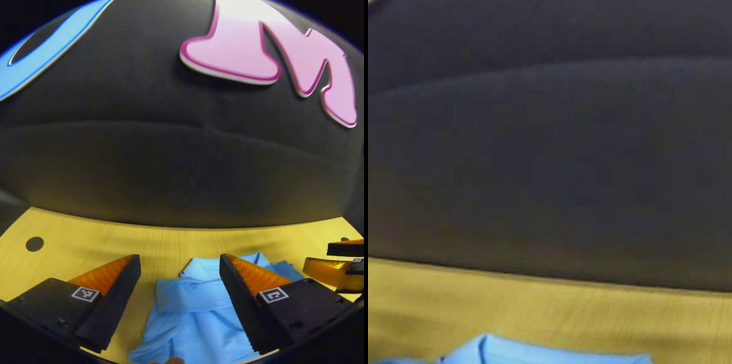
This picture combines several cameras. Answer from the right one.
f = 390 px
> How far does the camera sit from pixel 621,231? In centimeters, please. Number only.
28.2
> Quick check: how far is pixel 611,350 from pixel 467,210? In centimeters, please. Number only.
18.1
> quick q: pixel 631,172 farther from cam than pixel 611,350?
Nope
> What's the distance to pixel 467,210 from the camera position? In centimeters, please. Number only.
33.0
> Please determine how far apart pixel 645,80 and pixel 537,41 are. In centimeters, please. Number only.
6.4
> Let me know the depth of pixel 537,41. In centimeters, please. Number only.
19.5
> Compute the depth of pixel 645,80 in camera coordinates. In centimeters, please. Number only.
18.9
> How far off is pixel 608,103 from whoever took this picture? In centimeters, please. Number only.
20.8
